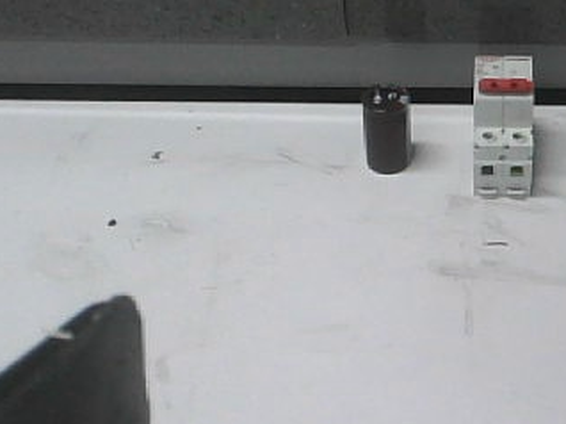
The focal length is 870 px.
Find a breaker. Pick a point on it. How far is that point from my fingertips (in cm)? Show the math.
Where the fingertips would meet: at (433, 359), depth ≈ 11.7 cm
Breaker: at (501, 93), depth ≈ 51.8 cm
Forward = object depth − fingertip depth = 51.8 − 11.7 = 40.1 cm
Right of the fingertips ≈ 5.0 cm
Down from the fingertips ≈ -4.7 cm
Straight-line distance = √(forward² + right² + down²) = √(40.1² + 5.0² + (-4.7)²) = 40.7 cm
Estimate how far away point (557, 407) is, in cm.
42.3
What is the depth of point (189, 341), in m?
0.47
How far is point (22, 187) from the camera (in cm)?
56.9
